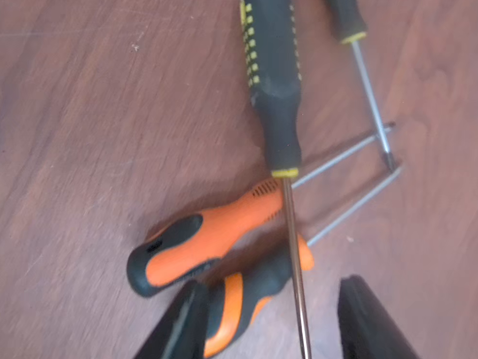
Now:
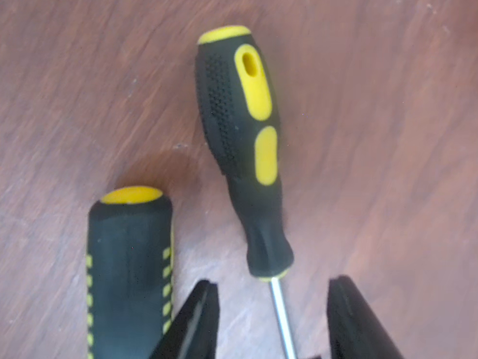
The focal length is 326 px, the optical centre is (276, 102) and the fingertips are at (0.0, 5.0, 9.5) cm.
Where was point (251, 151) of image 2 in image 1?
out of view
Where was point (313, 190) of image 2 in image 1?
out of view
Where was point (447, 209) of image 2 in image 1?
[468, 14]
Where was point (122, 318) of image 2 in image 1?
[272, 37]
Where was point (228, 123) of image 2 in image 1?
out of view
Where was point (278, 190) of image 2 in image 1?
out of view
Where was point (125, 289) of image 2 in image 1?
[272, 18]
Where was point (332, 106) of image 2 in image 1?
out of view
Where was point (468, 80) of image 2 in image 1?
out of view
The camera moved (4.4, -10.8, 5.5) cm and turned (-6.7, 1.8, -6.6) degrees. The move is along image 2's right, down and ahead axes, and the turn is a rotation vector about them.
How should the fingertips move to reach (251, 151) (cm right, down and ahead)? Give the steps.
In image 1: out of view, so can't triangulate
Depth ≈ 10.6 cm
Right of the camera = (x − centre x) × depth / focal length = (251 − 276) × 10.6 / 326 = -0.8 cm
Down from the camera = (y − centre y) × depth / focal length = (151 − 102) × 10.6 / 326 = 1.6 cm
Offset = (right, down, depth) − fingertips = (-0.8, 1.6, 10.6) − (0.0, 5.0, 9.5) = (-0.8, -3.4, 1.1) cm
Is that point where the fingertips would close? no
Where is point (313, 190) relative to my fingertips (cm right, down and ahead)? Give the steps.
In image 1: out of view, so can't triangulate
Depth ≈ 13.5 cm
Right of the camera ≈ 1.5 cm
Down from the camera ≈ 3.4 cm
Offset = (right, down, depth) − fingertips = (1.5, 3.4, 13.5) − (0.0, 5.0, 9.5) = (1.5, -1.6, 4.0) cm
Is that point where the fingertips would close? no
